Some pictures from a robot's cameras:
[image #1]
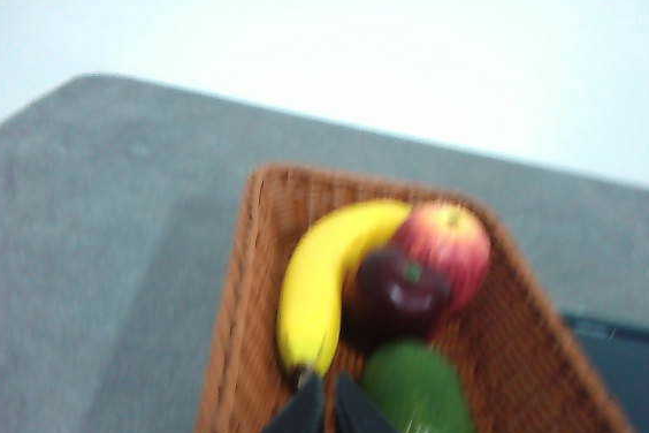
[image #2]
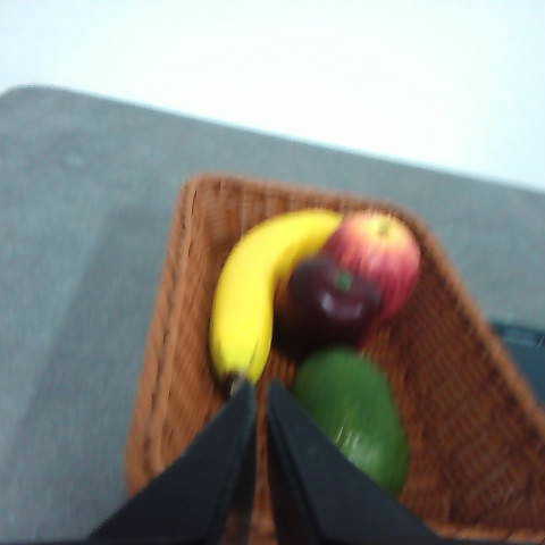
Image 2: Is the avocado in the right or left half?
right
